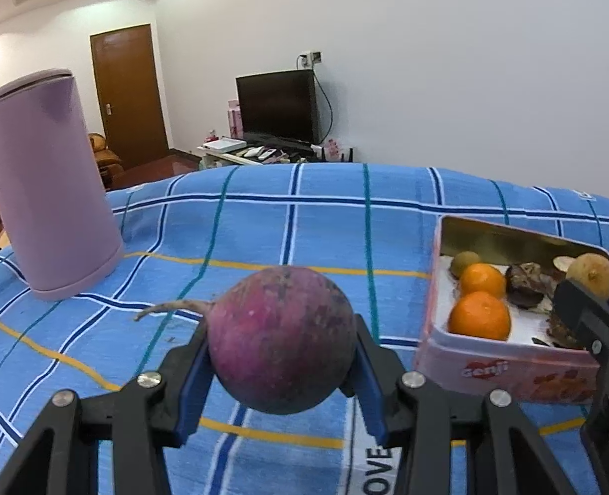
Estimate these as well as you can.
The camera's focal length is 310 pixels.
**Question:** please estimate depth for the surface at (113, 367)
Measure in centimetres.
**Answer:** Around 17.7 cm.

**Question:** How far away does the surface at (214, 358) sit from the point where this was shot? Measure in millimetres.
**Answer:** 87 mm or so.

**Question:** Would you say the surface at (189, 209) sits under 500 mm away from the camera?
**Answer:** yes

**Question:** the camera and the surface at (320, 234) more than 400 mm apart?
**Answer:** no

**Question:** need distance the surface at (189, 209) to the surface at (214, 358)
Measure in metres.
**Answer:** Around 0.275 m.

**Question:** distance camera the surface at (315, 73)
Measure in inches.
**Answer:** Estimated at 64.2 in.

